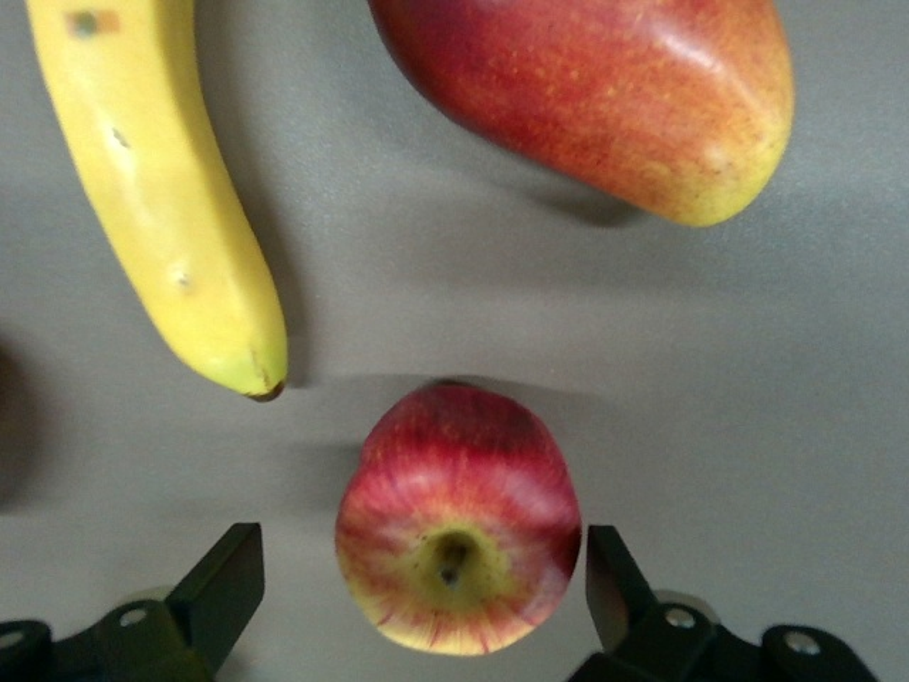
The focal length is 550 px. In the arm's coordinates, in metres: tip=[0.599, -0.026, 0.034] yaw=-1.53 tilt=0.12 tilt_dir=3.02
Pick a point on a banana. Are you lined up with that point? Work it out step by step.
Banana: at (115, 57)
Going straight down, the gripper lands at: (424, 555)
Error right in the picture: about -0.072 m
Error up in the picture: about 0.139 m
Picture right, in the arm's axes = (cos(yaw), sin(yaw)) = (cos(-1.53), sin(-1.53)) = (0.041, -0.999)
Picture up, in the arm's axes = (-sin(yaw), cos(yaw)) = (0.999, 0.041)
Move = error right * picture right + error up * picture up = -0.072 * (0.041, -0.999) + 0.139 * (0.999, 0.041) = (0.136, 0.078) m
New position = tip + move = (0.599, -0.026) + (0.136, 0.078) = (0.735, 0.052) m
Length of the move = sqrt(0.136^2 + 0.078^2) = 0.157 m
Lined up (within 0.02 m)? 0.157 >= 0.02, so no
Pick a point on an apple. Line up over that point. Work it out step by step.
Apple: at (459, 524)
Going straight down, the gripper lands at: (424, 555)
Error right in the picture: about 0.012 m
Error up in the picture: about 0.024 m
Picture right, in the arm's axes = (cos(yaw), sin(yaw)) = (cos(-1.53), sin(-1.53)) = (0.041, -0.999)
Picture up, in the arm's axes = (-sin(yaw), cos(yaw)) = (0.999, 0.041)
Move = error right * picture right + error up * picture up = 0.012 * (0.041, -0.999) + 0.024 * (0.999, 0.041) = (0.024, -0.011) m
New position = tip + move = (0.599, -0.026) + (0.024, -0.011) = (0.623, -0.037) m
Length of the move = sqrt(0.024^2 + (-0.011)^2) = 0.026 m
Lined up before moving (within 0.02 m)? 0.026 >= 0.02, so no
